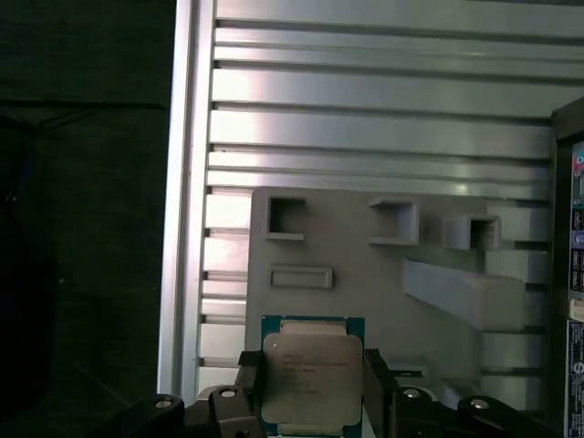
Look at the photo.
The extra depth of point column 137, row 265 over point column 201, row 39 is 82.2 centimeters.
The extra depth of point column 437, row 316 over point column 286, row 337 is 17.9 centimeters.
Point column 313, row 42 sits 34.4 centimeters from the camera.
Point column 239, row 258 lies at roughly 33.7 centimeters from the camera.
